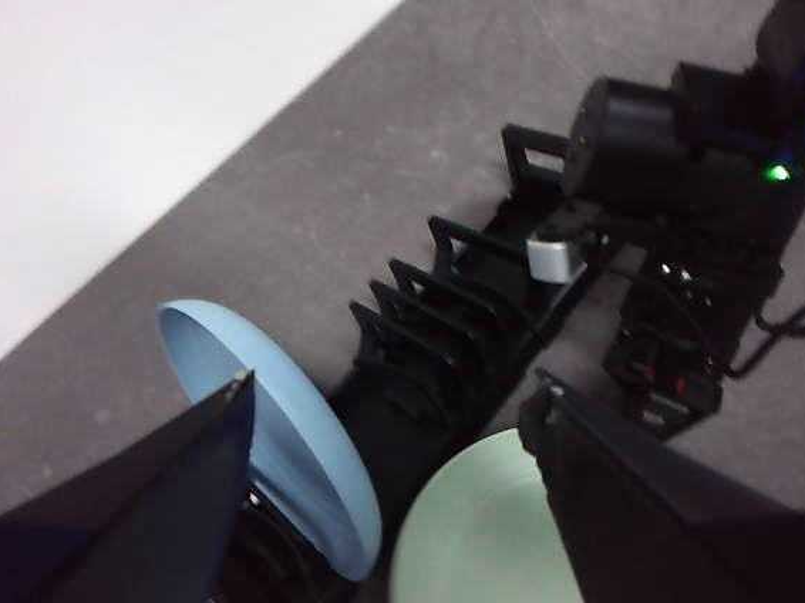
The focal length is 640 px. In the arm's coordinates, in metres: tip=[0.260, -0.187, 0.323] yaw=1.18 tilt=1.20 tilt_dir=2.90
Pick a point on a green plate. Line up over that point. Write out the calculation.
Green plate: at (477, 534)
Spot straight below the gripper: below the image
Error right in the image ≈ -0.062 m
Error up in the image ≈ 0.106 m
Image right, in the arm's axes = (cos(yaw), sin(yaw)) = (cos(1.18), sin(1.18)) = (0.381, 0.925)
Image up, in the arm's axes = (-sin(yaw), cos(yaw)) = (-0.925, 0.381)
Move = error right × image right + error up × image up = -0.062 × (0.381, 0.925) + 0.106 × (-0.925, 0.381) = (-0.122, -0.017) m
Goal = tip + move = (0.260, -0.187) + (-0.122, -0.017) = (0.138, -0.204) m
Length of the move = √((-0.122)² + (-0.017)²) = 0.123 m
Already lined up (within 0.02 m)? 0.123 ≥ 0.02, so no
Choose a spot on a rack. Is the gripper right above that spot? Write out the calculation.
Rack: at (468, 305)
Spot straight below the gripper: below the image
Error right in the image ≈ -0.031 m
Error up in the image ≈ 0.226 m
Image right, in the arm's axes = (cos(yaw), sin(yaw)) = (cos(1.18), sin(1.18)) = (0.381, 0.925)
Image up, in the arm's axes = (-sin(yaw), cos(yaw)) = (-0.925, 0.381)
Move = error right × image right + error up × image up = -0.031 × (0.381, 0.925) + 0.226 × (-0.925, 0.381) = (-0.221, 0.057) m
Goal = tip + move = (0.260, -0.187) + (-0.221, 0.057) = (0.039, -0.130) m
Length of the move = √((-0.221)² + 0.057²) = 0.228 m
Lined up (within 0.02 m)? 0.228 ≥ 0.02, so no
